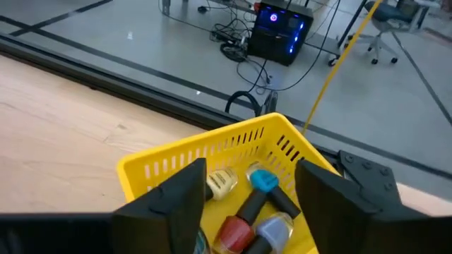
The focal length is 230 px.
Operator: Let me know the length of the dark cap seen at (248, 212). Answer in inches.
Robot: 1.2 inches
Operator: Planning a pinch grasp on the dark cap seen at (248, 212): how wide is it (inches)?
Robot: 0.6 inches
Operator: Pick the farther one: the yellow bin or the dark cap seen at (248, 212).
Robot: The yellow bin
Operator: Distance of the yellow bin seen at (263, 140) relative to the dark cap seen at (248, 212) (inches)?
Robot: 2.9 inches
